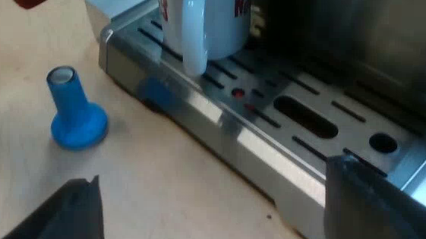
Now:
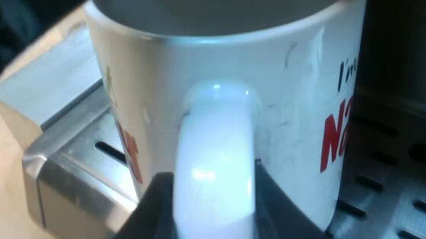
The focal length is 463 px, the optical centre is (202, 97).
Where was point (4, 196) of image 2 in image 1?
[84, 59]
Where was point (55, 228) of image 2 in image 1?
[111, 74]
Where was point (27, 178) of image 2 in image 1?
[102, 43]
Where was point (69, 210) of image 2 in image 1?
[121, 59]
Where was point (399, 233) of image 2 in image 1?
[269, 79]
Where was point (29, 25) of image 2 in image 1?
out of view
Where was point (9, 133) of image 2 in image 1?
[88, 29]
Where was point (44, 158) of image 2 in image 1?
[112, 32]
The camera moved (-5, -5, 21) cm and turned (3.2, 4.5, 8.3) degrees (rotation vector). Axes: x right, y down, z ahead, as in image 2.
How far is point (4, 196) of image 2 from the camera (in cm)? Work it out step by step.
Match in image 1: (84, 59)
Lens distortion: small
Corrected for the turn = (84, 59) rotated by (-3.2, -4.5, -8.3) degrees = (42, 105)
Shift in y = 105 − 196 = -91 px
Pixels from centre = 105 − 97 = 8 px
Depth = (focal length × move down − pixels from centre × move ahead) ÷ shift = (463 × (-5) − 8 × 21) ÷ (-91) = (-2315 − 168) ÷ (-91) = -2483 ÷ (-91) = 27.3 cm
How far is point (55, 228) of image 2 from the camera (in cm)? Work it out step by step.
Match in image 1: (111, 74)
Lens distortion: small
Corrected for the turn = (111, 74) rotated by (-3.2, -4.5, -8.3) degrees = (72, 116)
Shift in y = 116 − 228 = -112 px
Pixels from centre = 116 − 97 = 19 px
Depth = (focal length × move down − pixels from centre × move ahead) ÷ shift = (463 × (-5) − 19 × 21) ÷ (-112) = (-2315 − 399) ÷ (-112) = -2714 ÷ (-112) = 24.2 cm
